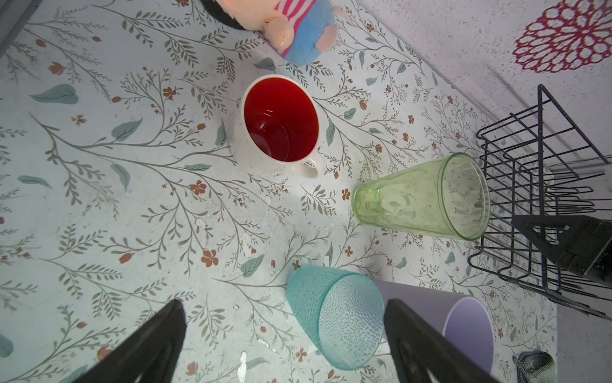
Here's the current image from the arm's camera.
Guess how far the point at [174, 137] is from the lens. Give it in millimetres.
242 millimetres
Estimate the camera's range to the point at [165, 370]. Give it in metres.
0.079 metres
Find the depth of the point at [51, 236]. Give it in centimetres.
19.3 centimetres
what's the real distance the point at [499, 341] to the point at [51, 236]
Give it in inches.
29.2 inches
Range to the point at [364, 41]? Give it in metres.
0.381 metres
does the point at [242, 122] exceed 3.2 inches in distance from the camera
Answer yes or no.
Yes
